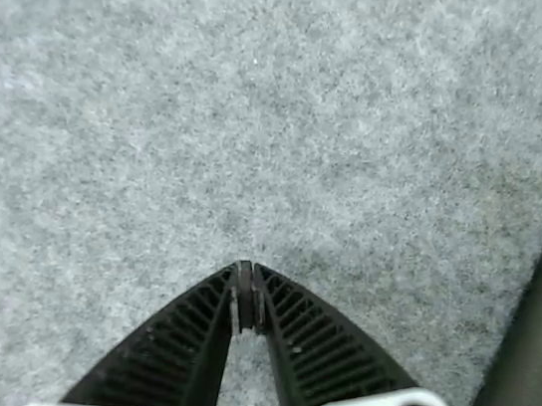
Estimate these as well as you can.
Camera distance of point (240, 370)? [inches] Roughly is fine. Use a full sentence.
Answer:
From where the picture was taken, point (240, 370) is about 6 in away.
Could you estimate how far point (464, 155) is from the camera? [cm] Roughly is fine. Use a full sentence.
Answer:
The camera is separated from point (464, 155) by 15 cm.
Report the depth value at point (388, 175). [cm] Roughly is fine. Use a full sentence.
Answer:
The estimated depth of point (388, 175) from the camera is 15 cm.
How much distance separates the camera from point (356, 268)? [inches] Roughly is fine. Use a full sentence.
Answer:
The camera sees point (356, 268) at a depth of 6 in.
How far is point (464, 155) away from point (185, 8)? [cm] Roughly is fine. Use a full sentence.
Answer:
Between point (464, 155) and point (185, 8), the distance is 10 cm.
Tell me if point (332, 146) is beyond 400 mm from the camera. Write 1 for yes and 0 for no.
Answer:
0
